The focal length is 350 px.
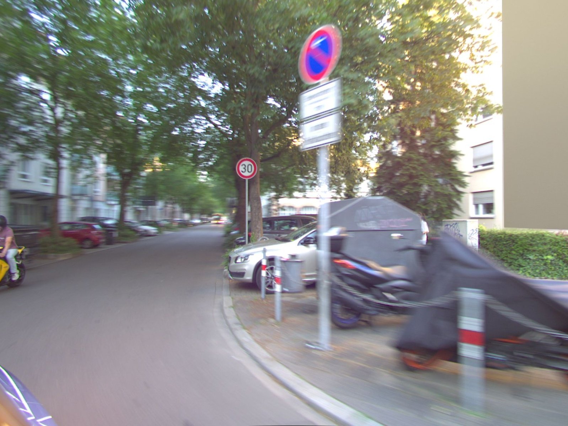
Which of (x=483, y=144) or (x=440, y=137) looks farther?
(x=483, y=144)

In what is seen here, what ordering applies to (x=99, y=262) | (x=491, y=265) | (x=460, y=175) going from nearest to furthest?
1. (x=491, y=265)
2. (x=99, y=262)
3. (x=460, y=175)

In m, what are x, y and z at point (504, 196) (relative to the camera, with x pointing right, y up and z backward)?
(12.09, 0.87, -18.94)

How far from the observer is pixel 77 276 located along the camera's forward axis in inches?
418

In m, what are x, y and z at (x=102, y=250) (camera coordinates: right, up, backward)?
(-10.46, -2.09, -20.86)

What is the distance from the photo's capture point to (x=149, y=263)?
1335 cm

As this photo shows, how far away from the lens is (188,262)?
550 inches

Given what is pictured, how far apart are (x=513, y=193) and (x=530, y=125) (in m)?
3.46

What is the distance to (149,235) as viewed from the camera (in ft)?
111

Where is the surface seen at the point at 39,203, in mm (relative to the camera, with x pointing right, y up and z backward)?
(-19290, 704, -28729)

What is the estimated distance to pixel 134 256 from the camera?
647 inches

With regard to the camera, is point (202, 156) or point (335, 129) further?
point (202, 156)

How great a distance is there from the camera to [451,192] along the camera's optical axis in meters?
18.7

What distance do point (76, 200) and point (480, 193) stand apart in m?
31.9

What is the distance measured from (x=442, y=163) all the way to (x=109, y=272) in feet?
60.4

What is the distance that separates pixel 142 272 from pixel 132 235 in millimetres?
17190

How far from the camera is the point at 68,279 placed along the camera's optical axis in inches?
396

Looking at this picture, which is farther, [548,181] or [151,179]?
[151,179]

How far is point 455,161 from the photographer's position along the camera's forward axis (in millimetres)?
23171

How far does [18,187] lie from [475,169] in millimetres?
29262

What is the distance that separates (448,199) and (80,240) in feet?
66.9

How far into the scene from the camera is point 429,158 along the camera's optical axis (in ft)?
65.8

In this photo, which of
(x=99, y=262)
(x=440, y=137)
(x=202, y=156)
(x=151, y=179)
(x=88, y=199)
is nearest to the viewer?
(x=440, y=137)
